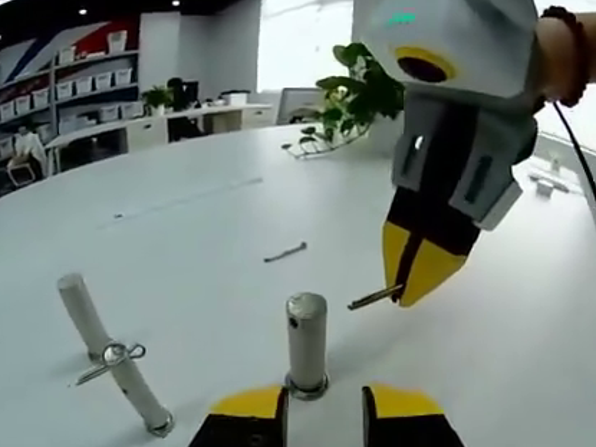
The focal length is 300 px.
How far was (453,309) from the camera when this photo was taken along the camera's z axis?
0.23 m

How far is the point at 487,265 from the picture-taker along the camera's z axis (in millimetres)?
292

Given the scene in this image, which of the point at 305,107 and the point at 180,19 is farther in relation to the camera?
the point at 180,19

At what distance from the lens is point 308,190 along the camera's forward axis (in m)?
0.49

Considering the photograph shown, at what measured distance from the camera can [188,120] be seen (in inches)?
136.69

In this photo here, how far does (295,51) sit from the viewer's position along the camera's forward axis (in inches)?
136.79

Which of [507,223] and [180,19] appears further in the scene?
[180,19]

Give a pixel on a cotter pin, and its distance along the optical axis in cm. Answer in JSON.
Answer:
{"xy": [115, 361], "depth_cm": 10.4}

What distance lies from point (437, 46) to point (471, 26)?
17 mm

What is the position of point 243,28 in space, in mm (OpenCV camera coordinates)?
(-916, -3150, 4128)

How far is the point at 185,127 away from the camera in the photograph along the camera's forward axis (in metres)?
3.43

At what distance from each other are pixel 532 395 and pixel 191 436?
220 mm

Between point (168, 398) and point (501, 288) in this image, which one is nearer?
point (168, 398)

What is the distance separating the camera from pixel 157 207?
429 mm

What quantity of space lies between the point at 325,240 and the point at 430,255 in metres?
0.19

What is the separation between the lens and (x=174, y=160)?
72.7cm

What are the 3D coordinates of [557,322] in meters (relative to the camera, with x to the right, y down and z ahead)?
(0.243, 0.086, 0.197)

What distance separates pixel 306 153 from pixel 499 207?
2.123 ft
